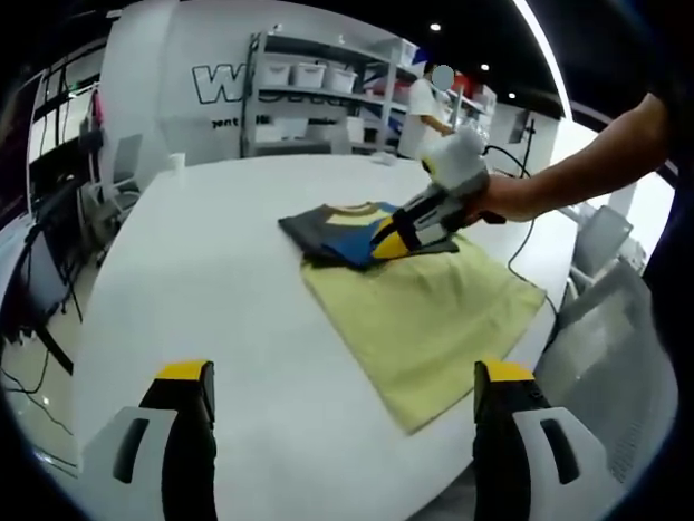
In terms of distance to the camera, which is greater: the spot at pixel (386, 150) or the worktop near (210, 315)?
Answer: spot at pixel (386, 150)
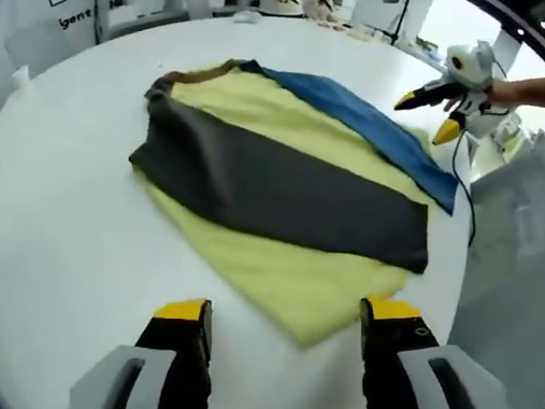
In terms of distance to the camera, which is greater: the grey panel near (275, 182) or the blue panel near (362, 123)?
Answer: blue panel
